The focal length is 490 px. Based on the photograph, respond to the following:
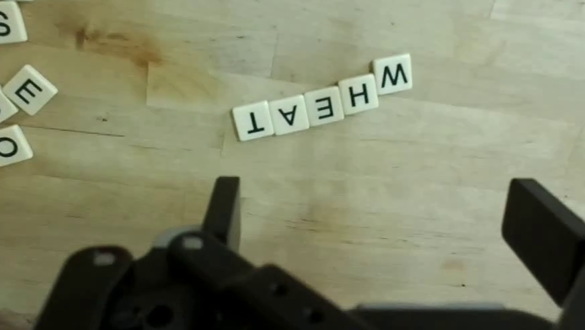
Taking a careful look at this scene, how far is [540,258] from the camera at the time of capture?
0.14 metres

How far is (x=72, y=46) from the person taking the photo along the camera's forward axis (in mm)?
228

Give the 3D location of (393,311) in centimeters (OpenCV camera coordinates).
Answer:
(1.9, 2.8, 9.7)

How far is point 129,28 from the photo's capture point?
0.23m

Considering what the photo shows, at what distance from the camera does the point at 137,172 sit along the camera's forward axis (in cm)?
26.0

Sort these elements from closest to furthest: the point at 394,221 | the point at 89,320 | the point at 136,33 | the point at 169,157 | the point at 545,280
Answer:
1. the point at 89,320
2. the point at 545,280
3. the point at 136,33
4. the point at 169,157
5. the point at 394,221

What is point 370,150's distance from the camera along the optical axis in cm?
27.2

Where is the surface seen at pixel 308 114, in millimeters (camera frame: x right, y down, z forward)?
(8, -26, 253)

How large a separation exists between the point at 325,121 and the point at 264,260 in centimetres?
9.4

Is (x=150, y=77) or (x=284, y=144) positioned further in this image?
(x=284, y=144)

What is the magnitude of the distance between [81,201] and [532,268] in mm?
217

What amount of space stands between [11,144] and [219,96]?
0.10 metres

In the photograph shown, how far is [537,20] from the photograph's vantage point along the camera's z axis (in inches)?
9.93

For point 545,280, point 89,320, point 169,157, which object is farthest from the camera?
point 169,157

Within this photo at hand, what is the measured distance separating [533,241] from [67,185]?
0.22m

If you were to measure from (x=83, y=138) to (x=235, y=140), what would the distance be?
7.7cm

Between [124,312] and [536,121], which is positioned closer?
[124,312]

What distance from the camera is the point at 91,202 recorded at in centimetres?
26.4

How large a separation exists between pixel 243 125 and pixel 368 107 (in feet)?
0.21

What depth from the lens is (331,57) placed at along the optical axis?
9.70 inches

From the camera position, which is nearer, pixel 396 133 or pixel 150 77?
pixel 150 77

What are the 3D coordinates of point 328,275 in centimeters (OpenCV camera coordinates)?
(2.2, 6.7, 30.4)

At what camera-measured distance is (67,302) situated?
0.308ft
